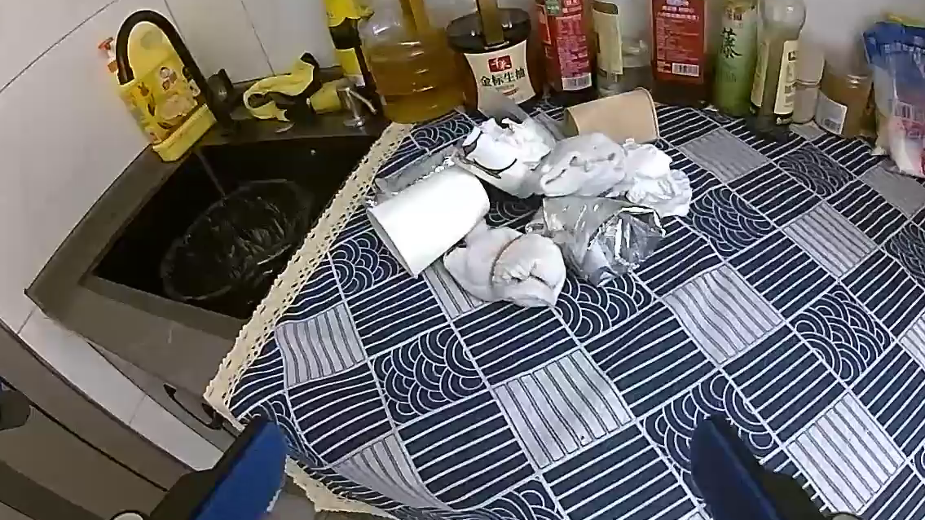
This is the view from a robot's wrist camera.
The width across the white towel at (531,267) works out to 5.2cm.
Looking through the camera, the white towel at (531,267) is about 36.2cm away.
